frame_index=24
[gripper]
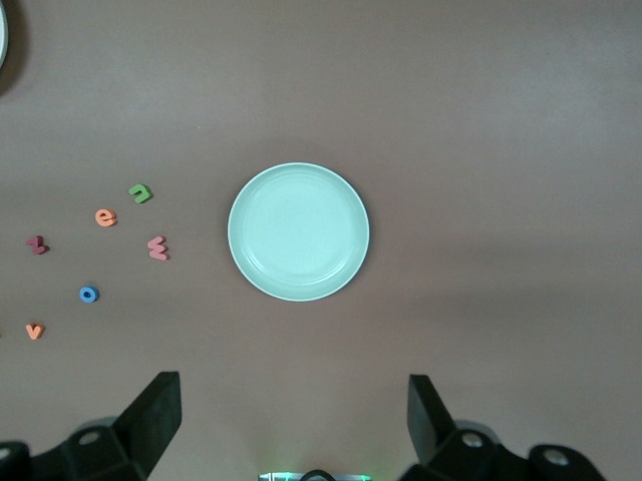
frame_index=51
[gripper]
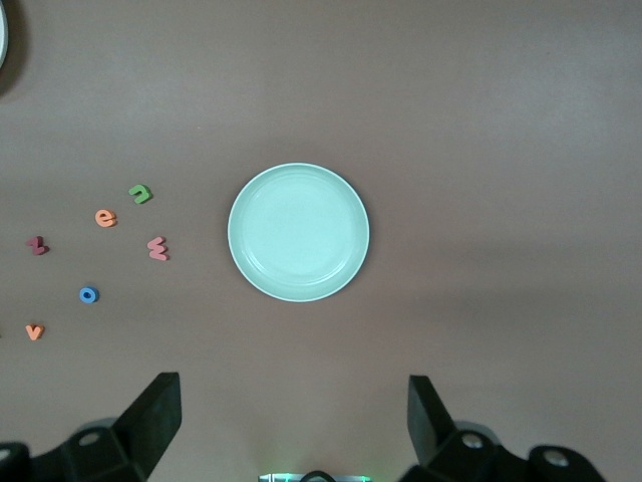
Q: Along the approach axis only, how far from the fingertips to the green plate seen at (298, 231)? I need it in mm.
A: 405 mm
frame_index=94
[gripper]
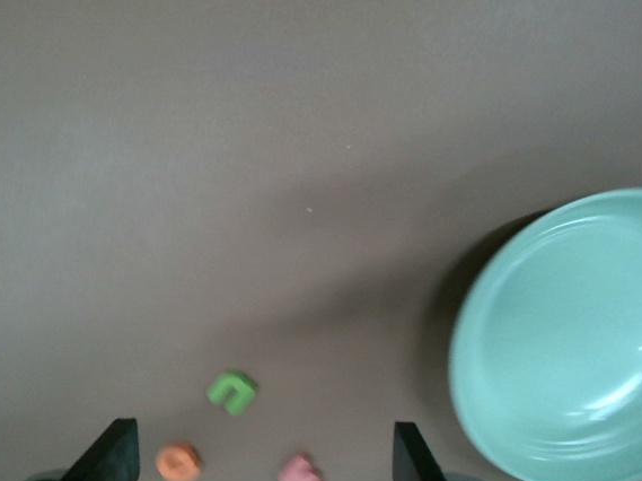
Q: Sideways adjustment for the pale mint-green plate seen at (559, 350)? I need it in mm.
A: Right 185 mm
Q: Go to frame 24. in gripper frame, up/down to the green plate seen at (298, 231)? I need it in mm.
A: Up 28 mm
